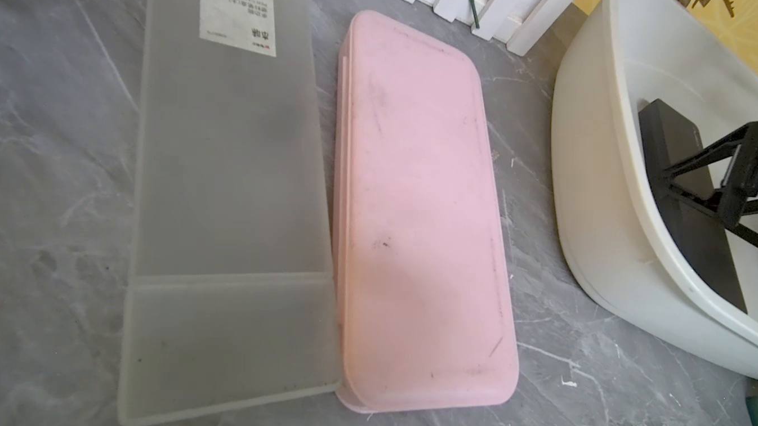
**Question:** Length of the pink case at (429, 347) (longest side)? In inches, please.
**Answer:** 8

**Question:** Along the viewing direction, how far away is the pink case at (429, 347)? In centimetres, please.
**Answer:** 16

